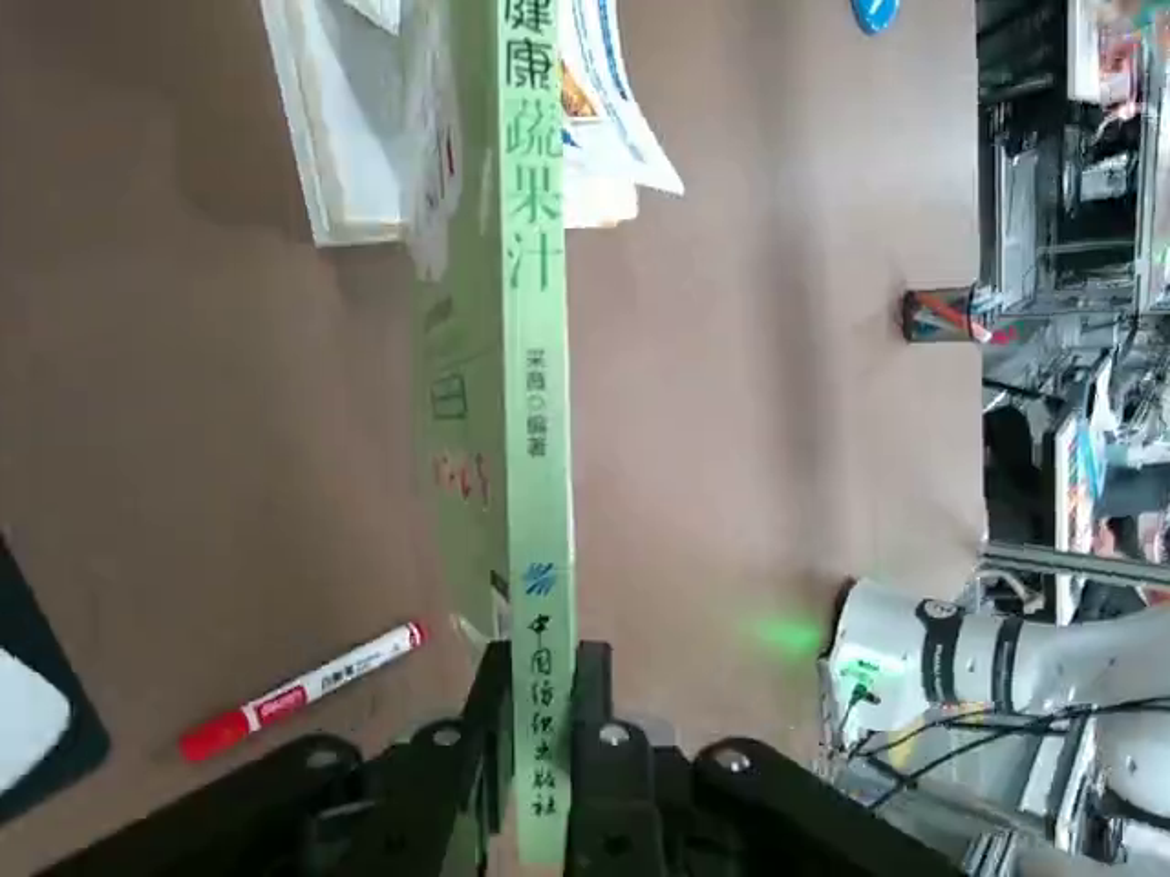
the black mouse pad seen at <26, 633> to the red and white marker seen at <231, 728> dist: 11 centimeters
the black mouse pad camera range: 31 centimeters
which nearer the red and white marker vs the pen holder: the red and white marker
